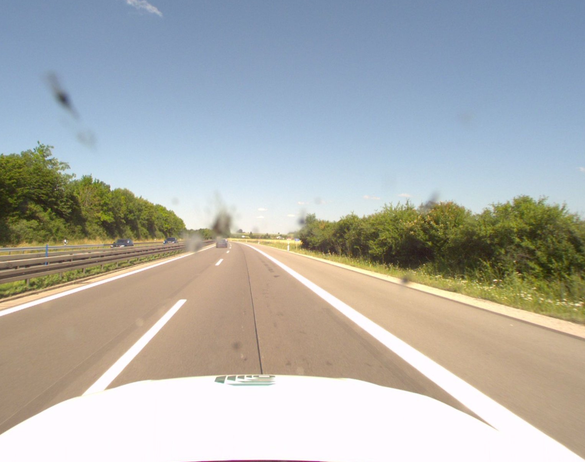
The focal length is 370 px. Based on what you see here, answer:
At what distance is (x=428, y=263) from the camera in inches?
760

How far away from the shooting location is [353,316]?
7187mm

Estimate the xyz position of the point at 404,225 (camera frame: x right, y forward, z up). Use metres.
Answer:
(5.22, 18.94, 0.23)

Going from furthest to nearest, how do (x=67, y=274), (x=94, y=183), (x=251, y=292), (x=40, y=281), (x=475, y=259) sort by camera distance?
(x=94, y=183), (x=475, y=259), (x=67, y=274), (x=40, y=281), (x=251, y=292)

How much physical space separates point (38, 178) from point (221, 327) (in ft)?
156

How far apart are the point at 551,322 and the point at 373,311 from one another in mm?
2929

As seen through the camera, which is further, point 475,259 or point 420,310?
point 475,259

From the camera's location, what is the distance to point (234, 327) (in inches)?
241

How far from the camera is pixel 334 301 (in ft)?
29.3

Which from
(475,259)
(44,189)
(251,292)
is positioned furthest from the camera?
(44,189)

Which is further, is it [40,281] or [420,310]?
[40,281]

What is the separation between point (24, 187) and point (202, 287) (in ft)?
127

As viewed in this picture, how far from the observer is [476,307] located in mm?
8369

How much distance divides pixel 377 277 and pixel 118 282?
30.7 feet

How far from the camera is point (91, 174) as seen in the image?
6365 cm

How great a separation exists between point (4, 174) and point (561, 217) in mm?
45042

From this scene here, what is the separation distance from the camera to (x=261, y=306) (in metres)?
8.08

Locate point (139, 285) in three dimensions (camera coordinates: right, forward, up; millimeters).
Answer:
(-5018, 11449, -1771)

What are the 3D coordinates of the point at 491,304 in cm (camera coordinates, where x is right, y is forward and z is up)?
(440, 916, -164)

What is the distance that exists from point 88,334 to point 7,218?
41.4 m

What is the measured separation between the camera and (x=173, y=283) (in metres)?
11.9

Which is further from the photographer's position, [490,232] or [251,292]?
[490,232]

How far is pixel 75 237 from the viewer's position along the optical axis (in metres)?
49.8
